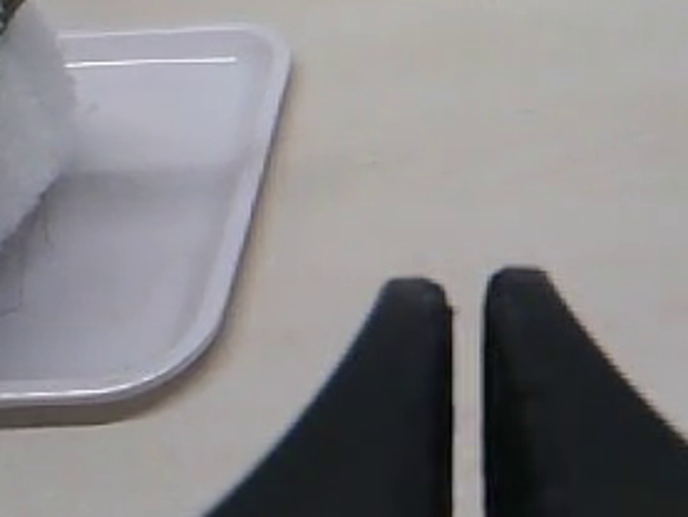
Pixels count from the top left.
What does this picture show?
It shows a robot gripper's two dark fingers over a pale surface, with a light grey tray holding something white at the left.
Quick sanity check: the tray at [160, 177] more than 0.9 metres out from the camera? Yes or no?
No
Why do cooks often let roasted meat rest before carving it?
Resting helps the meat hold on to its juices when it is cut.
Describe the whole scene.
A shallow, pale grey tray with rounded corners sits on a light-coloured surface, partly cut off by the left edge of the photo. Something white and soft-looking rests in the tray. Two dark, tapered gripper fingers reach up from the bottom of the view with a narrow gap between them.
